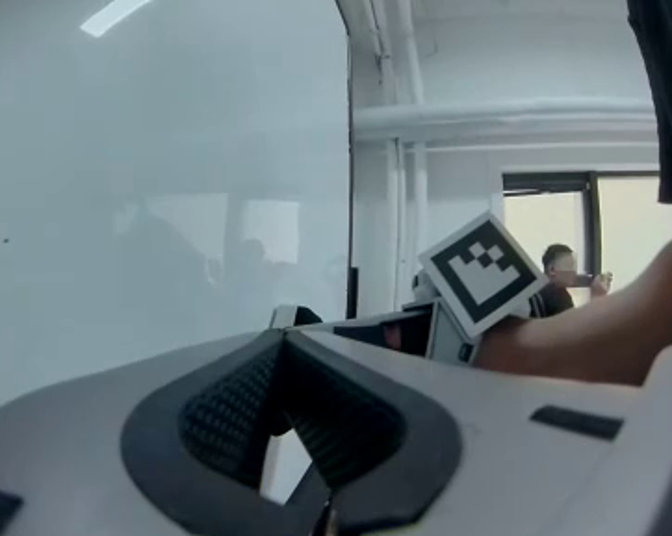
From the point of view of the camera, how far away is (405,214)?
208.8 cm

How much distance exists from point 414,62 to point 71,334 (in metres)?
2.162

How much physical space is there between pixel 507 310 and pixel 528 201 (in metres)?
2.457

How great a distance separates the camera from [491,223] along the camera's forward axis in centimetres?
18.9

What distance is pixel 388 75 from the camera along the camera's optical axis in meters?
1.843

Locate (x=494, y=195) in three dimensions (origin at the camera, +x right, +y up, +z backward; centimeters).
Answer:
(126.7, 50.9, -208.1)

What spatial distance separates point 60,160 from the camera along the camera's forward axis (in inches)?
2.85

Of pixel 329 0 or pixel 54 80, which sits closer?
pixel 54 80

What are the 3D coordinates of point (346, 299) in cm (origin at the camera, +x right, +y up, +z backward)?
(2.1, -6.3, -57.9)

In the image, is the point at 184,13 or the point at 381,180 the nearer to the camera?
the point at 184,13

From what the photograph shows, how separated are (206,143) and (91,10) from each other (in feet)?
0.342

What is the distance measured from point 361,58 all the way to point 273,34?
2.346 meters

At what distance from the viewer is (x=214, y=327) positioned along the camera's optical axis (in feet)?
0.616

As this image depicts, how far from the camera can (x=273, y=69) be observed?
0.224 meters

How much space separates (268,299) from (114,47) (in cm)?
22.9

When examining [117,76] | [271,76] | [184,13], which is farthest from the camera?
[271,76]

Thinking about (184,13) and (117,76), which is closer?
(117,76)

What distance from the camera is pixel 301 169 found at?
0.313 m

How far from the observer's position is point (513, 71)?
5.785ft

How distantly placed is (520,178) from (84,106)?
261.7 cm

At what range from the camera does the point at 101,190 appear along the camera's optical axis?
94 millimetres

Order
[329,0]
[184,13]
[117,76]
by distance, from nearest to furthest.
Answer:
[117,76] < [184,13] < [329,0]

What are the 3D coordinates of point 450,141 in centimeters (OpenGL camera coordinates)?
(94.6, 95.4, -205.3)
